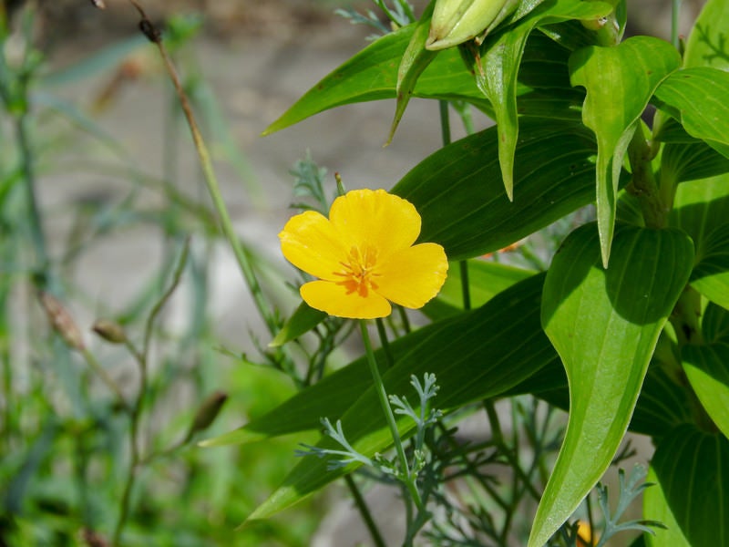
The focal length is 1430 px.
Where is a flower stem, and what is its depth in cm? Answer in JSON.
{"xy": [390, 417], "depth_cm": 35.9}
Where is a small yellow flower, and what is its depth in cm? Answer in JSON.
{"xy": [364, 255], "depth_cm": 36.9}
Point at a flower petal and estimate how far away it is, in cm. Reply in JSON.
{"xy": [343, 301], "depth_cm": 35.2}
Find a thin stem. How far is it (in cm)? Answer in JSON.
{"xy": [215, 189], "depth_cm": 44.4}
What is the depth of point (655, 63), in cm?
36.1
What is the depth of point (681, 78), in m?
0.361
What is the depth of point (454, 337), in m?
0.396
